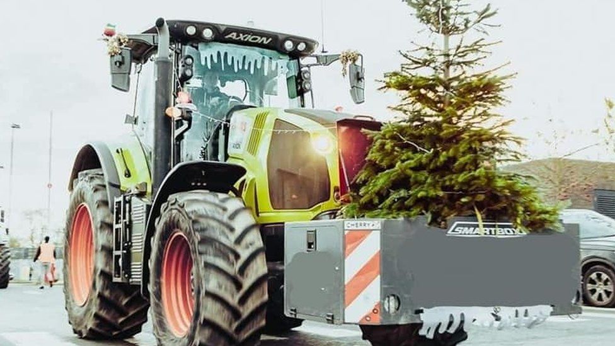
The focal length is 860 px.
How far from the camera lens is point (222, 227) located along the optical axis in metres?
6.21

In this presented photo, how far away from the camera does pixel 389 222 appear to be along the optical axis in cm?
546

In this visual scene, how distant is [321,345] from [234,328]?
264 cm

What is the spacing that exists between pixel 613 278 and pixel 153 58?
27.6 feet

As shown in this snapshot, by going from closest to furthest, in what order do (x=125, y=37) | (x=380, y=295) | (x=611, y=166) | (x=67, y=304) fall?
(x=380, y=295), (x=125, y=37), (x=67, y=304), (x=611, y=166)

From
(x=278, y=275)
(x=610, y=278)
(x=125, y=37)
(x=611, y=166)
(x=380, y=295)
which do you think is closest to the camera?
(x=380, y=295)

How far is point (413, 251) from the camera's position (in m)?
5.49

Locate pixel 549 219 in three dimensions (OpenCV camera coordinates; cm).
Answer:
(168, 32, 596)

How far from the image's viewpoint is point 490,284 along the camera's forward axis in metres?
5.70

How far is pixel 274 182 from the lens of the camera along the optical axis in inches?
277

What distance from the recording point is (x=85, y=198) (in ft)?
30.4

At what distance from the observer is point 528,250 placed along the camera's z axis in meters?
5.84

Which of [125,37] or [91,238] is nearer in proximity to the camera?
[125,37]

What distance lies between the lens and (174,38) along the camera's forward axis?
25.9 feet

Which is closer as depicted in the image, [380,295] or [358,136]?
[380,295]

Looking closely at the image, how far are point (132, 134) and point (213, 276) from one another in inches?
137

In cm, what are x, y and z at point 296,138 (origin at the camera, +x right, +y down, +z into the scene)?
(-9, -28, 714)

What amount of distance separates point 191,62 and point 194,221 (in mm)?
2072

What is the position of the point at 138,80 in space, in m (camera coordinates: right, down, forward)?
(-1.80, -0.99, 9.12)

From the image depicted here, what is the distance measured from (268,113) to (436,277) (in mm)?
2485

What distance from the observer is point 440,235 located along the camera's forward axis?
5594mm

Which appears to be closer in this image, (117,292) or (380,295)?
(380,295)

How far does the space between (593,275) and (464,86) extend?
8.58 m
